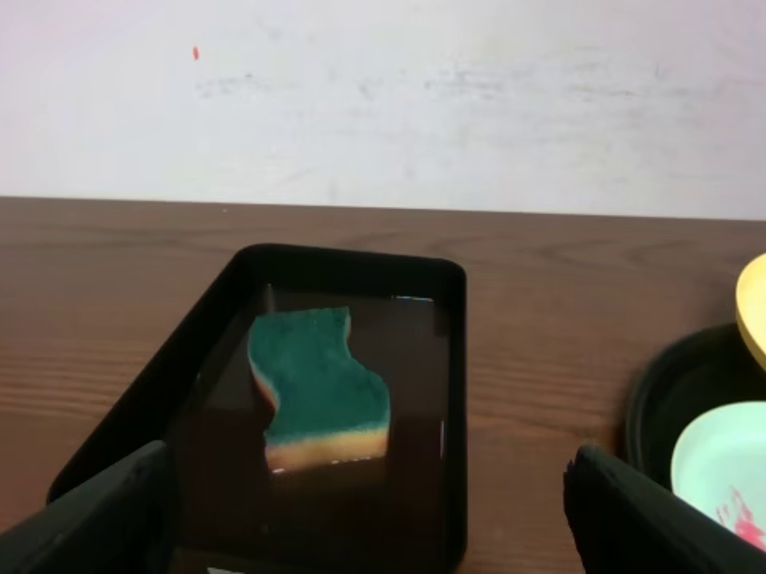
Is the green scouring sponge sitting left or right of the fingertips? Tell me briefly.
From what I can see, left.

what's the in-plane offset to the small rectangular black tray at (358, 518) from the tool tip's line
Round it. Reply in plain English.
0.01m to the left and 0.15m down to line up with the small rectangular black tray at (358, 518).

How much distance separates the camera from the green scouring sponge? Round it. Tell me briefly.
Close to 0.30m.

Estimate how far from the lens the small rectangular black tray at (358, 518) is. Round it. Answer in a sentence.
The small rectangular black tray at (358, 518) sits about 0.26m away.

